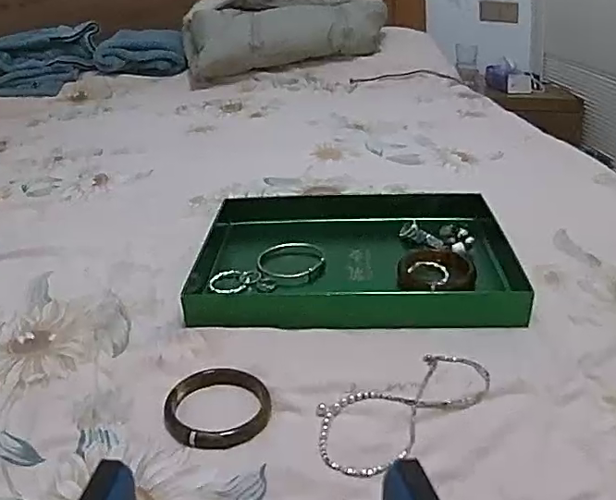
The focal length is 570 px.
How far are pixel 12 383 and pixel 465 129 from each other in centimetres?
87.7

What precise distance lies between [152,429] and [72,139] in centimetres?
92.1

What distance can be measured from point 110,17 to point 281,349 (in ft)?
5.610

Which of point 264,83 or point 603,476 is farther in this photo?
point 264,83

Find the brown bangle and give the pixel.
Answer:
(217,408)

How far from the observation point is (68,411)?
1.243 feet

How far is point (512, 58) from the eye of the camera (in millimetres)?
2071

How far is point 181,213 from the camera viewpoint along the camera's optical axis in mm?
701

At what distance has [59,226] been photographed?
0.687 meters

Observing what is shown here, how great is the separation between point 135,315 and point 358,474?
258mm

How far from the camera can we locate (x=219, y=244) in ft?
1.993

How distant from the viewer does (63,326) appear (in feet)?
1.569

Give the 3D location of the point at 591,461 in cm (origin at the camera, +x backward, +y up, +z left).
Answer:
(-32.2, -13.2, -19.0)

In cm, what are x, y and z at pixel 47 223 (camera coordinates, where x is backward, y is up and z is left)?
(-70.3, 4.2, 34.5)

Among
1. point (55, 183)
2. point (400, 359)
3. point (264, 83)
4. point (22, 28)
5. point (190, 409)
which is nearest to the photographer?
point (190, 409)

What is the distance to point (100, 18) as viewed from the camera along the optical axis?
1.752 metres

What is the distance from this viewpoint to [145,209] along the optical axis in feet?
2.367

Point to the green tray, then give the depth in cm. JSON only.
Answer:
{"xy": [356, 309], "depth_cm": 46.1}

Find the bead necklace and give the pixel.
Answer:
(388, 415)

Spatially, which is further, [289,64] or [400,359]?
[289,64]
